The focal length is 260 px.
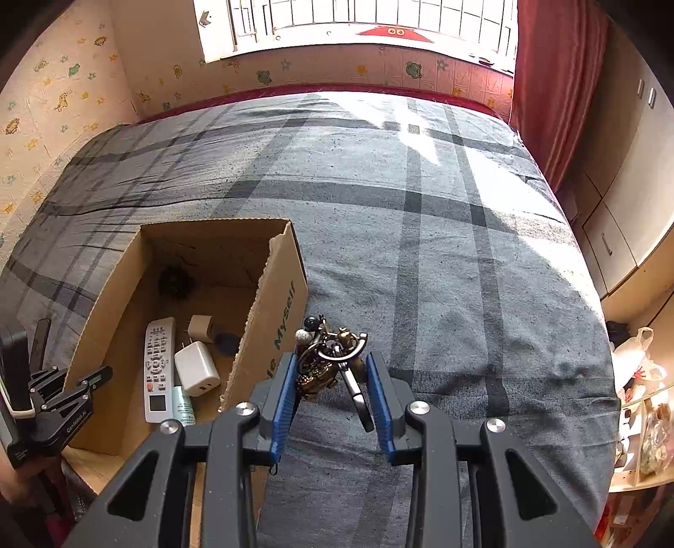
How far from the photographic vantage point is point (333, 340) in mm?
118

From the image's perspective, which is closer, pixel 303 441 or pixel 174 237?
pixel 303 441

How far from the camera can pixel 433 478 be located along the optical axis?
0.05 m

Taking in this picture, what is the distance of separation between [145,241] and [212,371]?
19.0 centimetres

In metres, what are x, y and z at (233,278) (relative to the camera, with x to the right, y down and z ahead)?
(-0.126, -0.018, 0.316)

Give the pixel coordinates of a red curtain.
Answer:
(552, 84)

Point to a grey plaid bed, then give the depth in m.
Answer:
(442, 252), 0.340 m

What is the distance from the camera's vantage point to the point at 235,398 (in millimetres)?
149

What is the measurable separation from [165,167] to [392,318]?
70.6 cm

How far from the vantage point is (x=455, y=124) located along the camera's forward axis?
55.9 centimetres

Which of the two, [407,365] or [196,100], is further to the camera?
[196,100]

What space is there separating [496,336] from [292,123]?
668mm

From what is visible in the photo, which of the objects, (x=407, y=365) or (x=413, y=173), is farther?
(x=413, y=173)

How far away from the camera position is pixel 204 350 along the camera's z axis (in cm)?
26.2

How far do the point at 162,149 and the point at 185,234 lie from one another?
2.153 ft

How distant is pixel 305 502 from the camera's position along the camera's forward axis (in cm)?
19.2

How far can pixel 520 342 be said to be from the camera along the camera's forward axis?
0.26 metres

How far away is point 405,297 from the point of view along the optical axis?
30.8cm

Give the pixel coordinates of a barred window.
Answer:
(358, 25)

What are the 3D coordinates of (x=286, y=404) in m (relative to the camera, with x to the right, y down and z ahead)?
(-0.016, 0.039, 0.085)
